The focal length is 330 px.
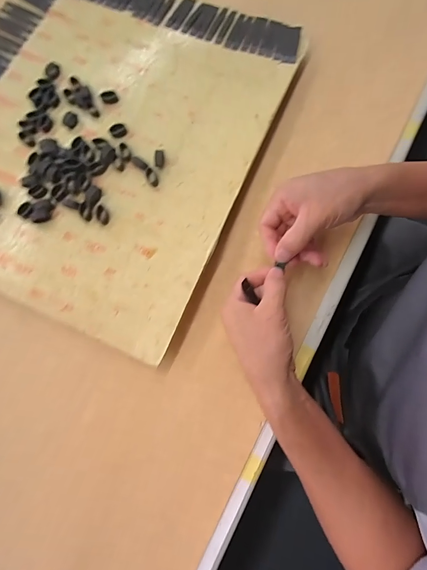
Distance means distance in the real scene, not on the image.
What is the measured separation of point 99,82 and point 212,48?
0.15 meters

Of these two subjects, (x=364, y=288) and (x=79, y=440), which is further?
(x=364, y=288)

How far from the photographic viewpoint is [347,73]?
0.43m

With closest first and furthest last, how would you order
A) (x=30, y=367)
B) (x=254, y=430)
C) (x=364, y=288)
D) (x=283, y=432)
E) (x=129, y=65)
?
1. (x=283, y=432)
2. (x=254, y=430)
3. (x=30, y=367)
4. (x=129, y=65)
5. (x=364, y=288)

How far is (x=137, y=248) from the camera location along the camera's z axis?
0.37 m

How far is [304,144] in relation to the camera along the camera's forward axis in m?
0.41

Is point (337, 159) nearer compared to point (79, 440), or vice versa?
point (79, 440)

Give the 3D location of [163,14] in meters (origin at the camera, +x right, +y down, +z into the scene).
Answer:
(-0.067, -0.367, 0.441)

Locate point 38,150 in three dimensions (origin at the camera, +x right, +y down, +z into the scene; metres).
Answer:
(-0.209, -0.163, 0.406)

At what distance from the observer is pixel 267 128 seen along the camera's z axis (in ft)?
1.27

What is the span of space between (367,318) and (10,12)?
637 millimetres

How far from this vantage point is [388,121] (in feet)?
1.31

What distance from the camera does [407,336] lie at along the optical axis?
11.01 inches

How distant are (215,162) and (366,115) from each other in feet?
0.70

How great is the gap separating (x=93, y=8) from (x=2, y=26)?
125mm

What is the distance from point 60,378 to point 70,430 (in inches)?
2.19

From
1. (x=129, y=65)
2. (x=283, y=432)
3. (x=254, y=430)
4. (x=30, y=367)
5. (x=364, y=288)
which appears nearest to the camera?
(x=283, y=432)

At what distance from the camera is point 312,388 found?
1.641 ft

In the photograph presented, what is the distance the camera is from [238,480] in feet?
1.10

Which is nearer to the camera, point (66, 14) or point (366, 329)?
point (366, 329)

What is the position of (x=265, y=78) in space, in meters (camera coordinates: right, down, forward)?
(0.068, -0.265, 0.407)

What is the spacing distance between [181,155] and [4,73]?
269 millimetres

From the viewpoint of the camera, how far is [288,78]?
39.8 cm
